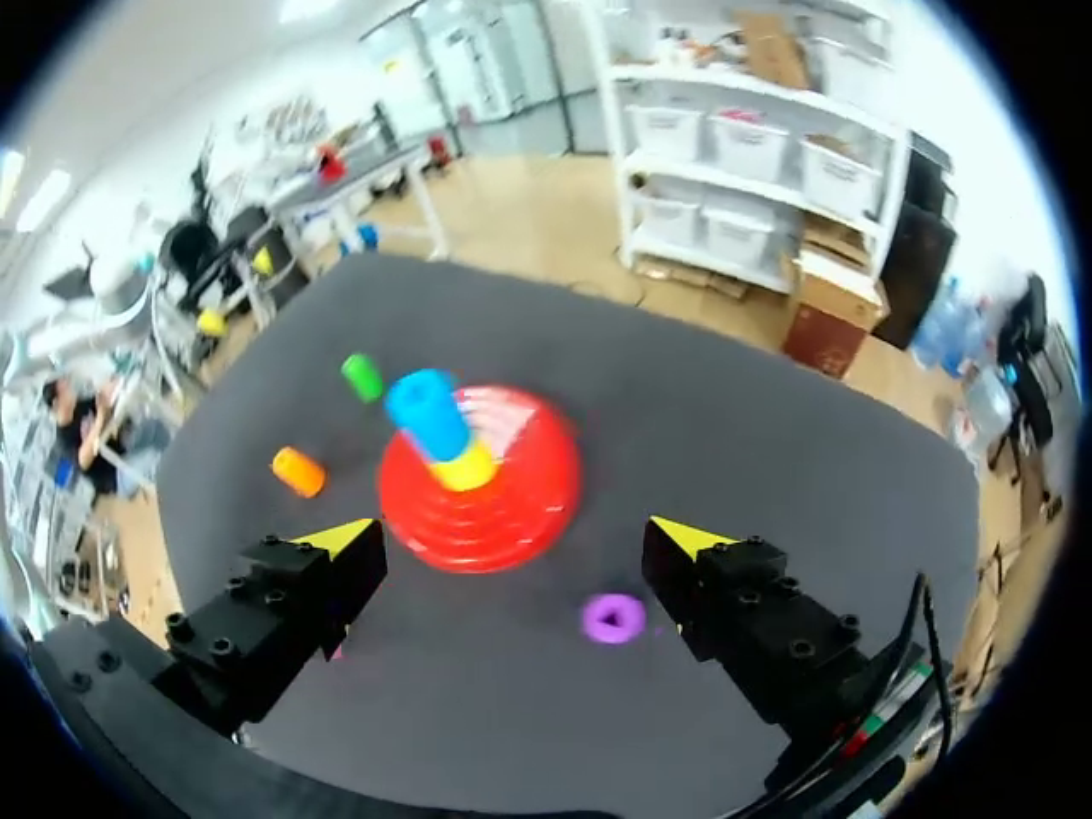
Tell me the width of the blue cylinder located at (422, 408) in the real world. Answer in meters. 0.040 metres.
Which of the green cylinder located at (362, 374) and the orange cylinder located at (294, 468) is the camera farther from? The green cylinder.
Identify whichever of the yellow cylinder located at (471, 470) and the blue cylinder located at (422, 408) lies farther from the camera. The yellow cylinder.
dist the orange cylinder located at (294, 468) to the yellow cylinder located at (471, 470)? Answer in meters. 0.196 metres.
